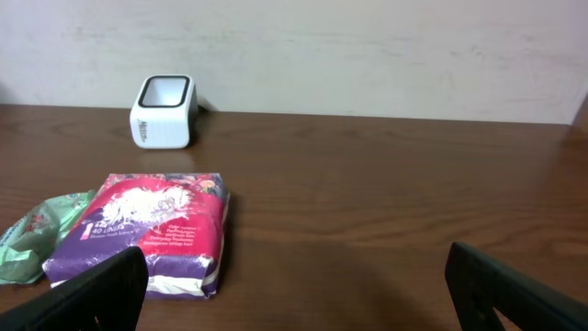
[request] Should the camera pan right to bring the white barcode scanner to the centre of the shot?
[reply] No.
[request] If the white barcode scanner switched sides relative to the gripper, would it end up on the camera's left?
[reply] No.
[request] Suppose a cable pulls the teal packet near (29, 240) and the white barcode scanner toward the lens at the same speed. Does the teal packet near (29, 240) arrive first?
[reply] Yes.
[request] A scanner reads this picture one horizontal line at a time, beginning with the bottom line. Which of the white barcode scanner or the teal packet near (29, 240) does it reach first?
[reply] The teal packet.
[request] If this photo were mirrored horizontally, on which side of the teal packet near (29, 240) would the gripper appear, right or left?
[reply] Left.
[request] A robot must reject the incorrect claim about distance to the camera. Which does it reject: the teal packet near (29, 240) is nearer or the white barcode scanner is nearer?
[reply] The white barcode scanner is nearer.
